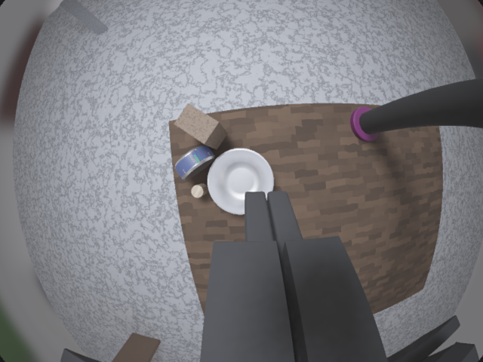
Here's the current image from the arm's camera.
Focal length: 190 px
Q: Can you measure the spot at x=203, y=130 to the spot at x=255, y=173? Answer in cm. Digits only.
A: 16
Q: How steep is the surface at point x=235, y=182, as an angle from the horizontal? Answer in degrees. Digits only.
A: 0
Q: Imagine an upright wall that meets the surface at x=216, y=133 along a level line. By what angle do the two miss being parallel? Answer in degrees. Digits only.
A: 0
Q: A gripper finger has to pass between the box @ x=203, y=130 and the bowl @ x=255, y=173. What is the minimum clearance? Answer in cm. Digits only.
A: 2
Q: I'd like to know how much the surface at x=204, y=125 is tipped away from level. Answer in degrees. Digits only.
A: 0
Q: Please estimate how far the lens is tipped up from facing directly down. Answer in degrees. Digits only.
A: 6
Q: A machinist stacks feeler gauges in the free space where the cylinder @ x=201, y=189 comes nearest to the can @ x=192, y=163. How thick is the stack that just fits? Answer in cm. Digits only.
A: 2
